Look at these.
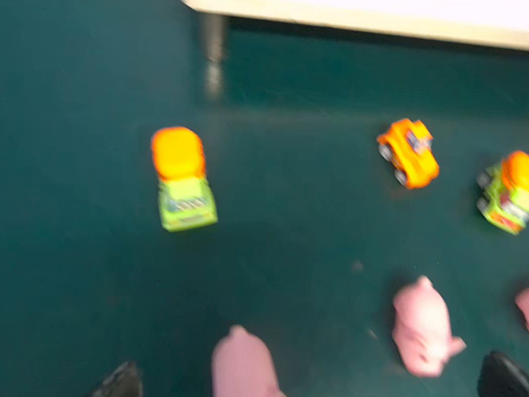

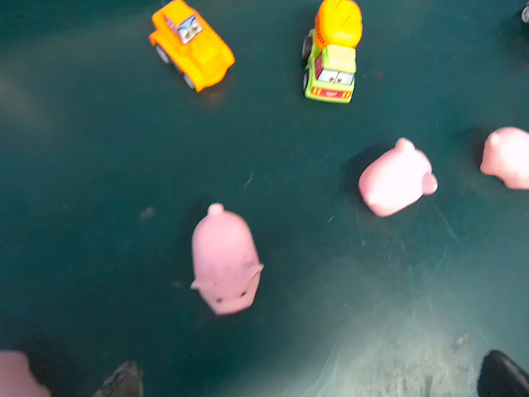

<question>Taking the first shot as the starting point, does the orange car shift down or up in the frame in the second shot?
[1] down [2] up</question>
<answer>[2] up</answer>
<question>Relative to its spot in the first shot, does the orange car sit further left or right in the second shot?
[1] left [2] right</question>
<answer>[1] left</answer>
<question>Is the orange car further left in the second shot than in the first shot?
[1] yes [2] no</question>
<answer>[1] yes</answer>
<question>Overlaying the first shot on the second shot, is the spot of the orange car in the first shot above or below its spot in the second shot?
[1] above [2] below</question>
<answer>[2] below</answer>
